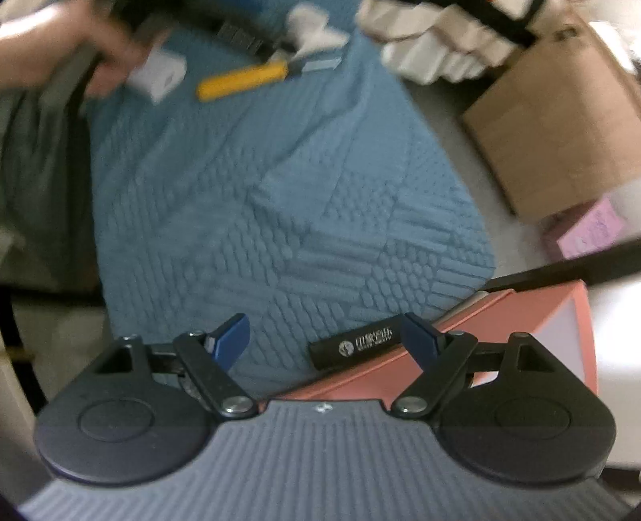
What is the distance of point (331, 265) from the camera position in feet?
0.835

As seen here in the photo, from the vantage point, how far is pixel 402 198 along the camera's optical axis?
287 mm

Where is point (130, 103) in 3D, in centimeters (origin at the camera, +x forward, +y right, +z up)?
(24.4, -21.4, 16.0)

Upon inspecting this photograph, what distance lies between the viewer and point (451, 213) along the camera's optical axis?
0.296m

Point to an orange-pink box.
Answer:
(521, 317)

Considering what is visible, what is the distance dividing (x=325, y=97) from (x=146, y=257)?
0.244 m

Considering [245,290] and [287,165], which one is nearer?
[245,290]

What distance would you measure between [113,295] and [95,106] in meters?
0.219

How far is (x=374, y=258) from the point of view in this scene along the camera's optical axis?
0.867 feet

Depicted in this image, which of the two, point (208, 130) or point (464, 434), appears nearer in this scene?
point (464, 434)

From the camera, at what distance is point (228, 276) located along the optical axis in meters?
0.234

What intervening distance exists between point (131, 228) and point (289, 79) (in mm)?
228

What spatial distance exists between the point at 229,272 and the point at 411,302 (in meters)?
0.163

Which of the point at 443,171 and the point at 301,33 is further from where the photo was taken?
the point at 443,171

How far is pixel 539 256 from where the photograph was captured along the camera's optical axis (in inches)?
33.11

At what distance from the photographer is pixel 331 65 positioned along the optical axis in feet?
1.021

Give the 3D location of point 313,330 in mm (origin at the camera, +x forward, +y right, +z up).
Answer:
(239, -11, -66)

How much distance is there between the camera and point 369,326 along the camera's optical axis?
0.243 m
